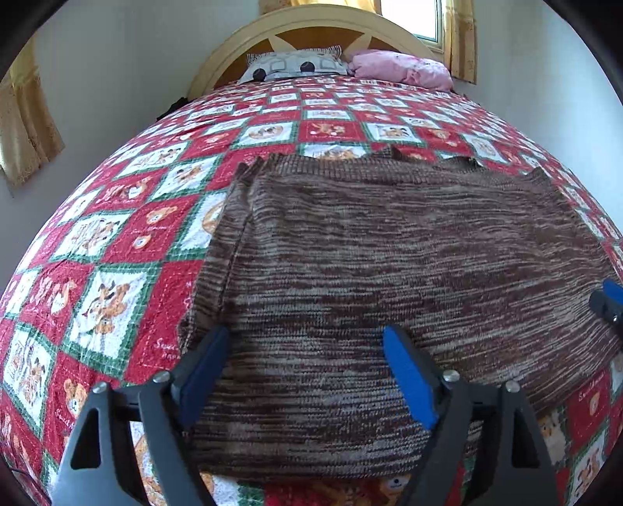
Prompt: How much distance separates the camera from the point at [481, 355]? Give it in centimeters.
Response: Around 9.4 cm.

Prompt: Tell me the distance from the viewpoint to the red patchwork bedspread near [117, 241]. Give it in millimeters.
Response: Looks like 192 mm.

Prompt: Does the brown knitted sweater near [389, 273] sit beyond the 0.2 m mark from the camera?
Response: nope

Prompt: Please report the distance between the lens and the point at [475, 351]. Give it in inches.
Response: Its depth is about 3.8 in.

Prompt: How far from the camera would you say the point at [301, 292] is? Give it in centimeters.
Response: Depth: 12.2 cm.

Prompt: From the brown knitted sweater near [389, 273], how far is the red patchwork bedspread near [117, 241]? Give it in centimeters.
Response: That's roughly 25.3 cm.

